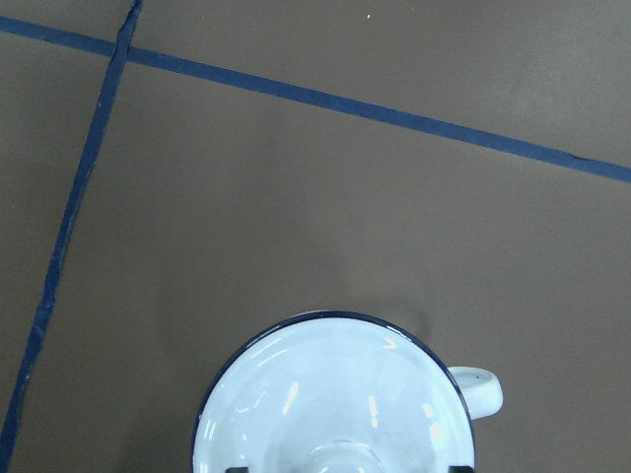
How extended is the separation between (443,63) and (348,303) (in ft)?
0.545

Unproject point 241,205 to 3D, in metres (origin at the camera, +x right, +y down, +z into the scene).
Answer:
(-0.047, -0.021, 0.286)

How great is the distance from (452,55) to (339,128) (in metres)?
0.088

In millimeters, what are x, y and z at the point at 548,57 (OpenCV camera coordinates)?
(153, -119, 300)

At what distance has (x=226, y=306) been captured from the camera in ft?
0.919

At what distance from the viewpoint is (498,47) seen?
0.982ft

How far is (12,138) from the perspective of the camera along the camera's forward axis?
285mm

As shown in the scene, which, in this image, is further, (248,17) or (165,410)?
(248,17)

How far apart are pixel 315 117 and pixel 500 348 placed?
0.185 m

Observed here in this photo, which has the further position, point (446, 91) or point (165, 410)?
point (446, 91)

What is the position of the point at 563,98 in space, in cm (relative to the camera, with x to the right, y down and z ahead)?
(16.1, -9.2, 29.8)

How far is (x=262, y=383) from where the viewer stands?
18.8 cm

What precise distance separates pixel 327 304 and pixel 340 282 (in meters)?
0.016

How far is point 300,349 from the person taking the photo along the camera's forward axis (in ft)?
0.618

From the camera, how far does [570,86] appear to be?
299 mm

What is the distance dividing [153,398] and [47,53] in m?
0.226

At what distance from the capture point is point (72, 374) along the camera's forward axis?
27.4 cm

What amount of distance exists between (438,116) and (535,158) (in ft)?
0.223

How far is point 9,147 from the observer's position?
28.4cm

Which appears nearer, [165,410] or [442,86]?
[165,410]

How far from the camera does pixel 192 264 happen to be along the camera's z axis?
282mm
